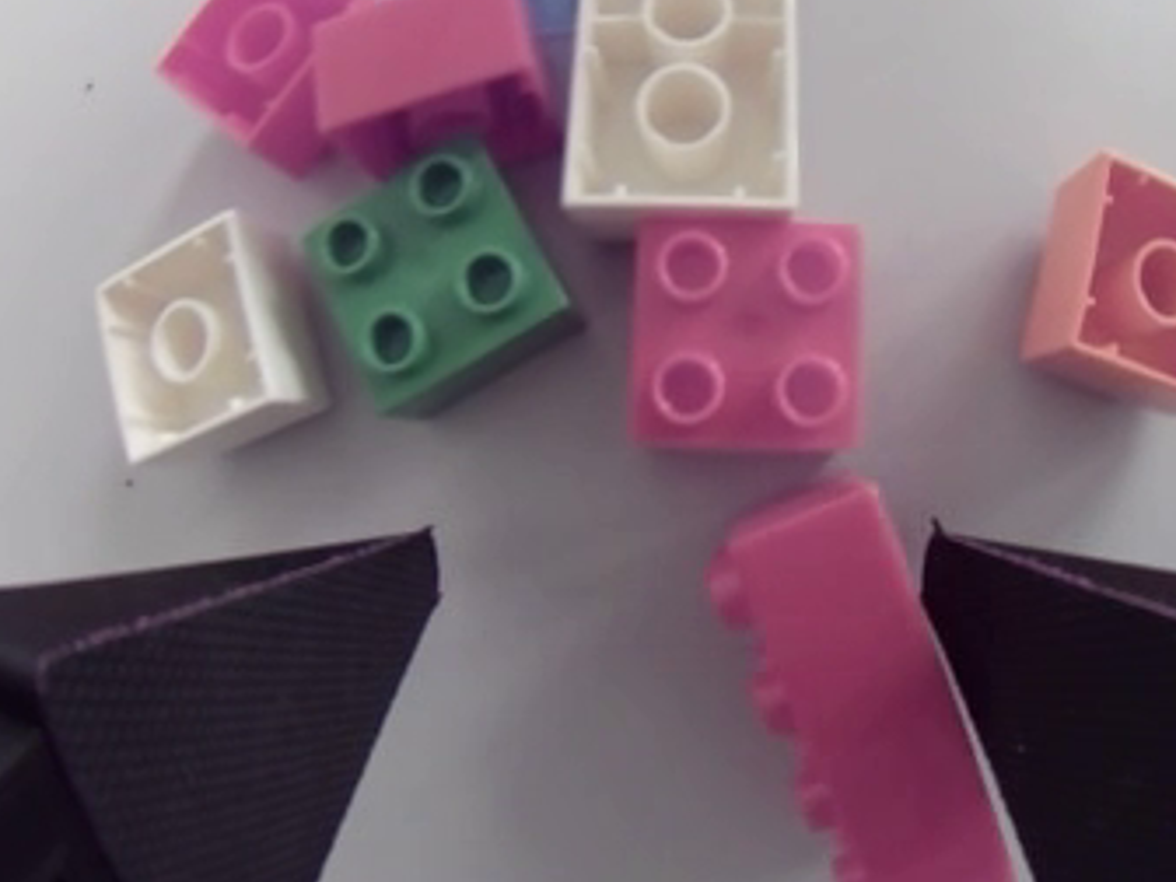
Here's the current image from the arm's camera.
the square pink brick at (747, 330) width, estimated: 31 millimeters
range the long white brick at (680, 36) to the square pink brick at (747, 330): 46 millimeters
the green square brick at (435, 278) distance from lens: 109 millimeters
